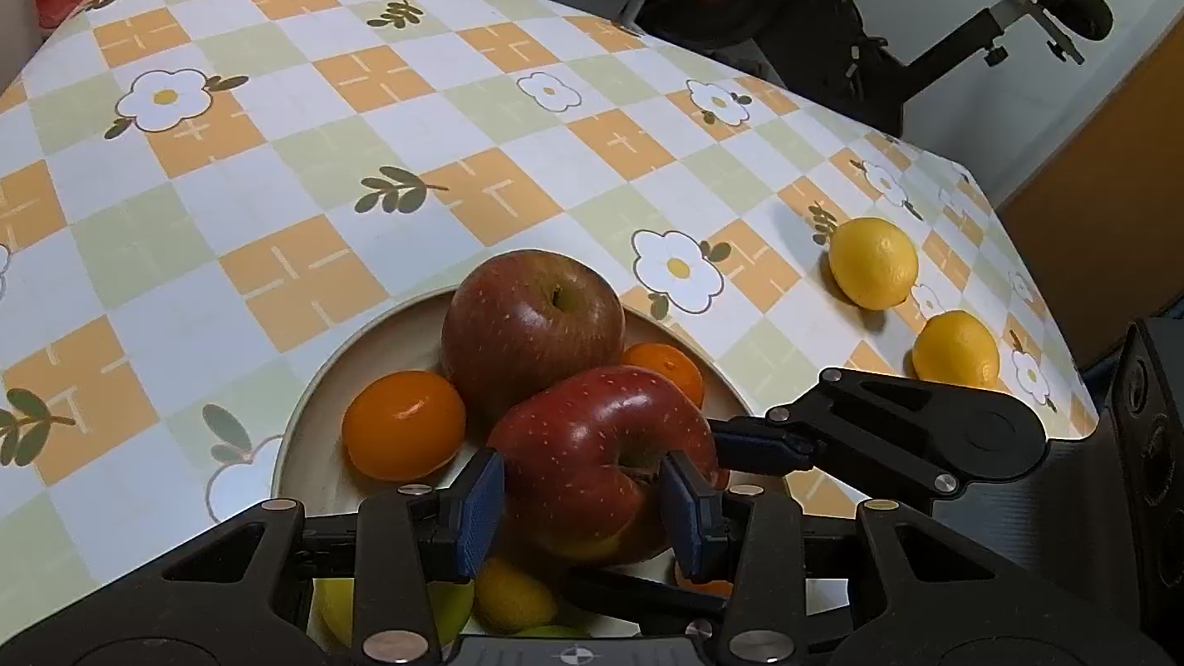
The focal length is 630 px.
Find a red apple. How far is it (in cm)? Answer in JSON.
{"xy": [583, 446], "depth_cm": 15.0}
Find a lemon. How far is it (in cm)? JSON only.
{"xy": [874, 259], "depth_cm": 34.6}
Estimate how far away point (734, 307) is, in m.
0.334
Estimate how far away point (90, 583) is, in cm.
14.4
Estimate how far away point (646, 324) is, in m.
0.261
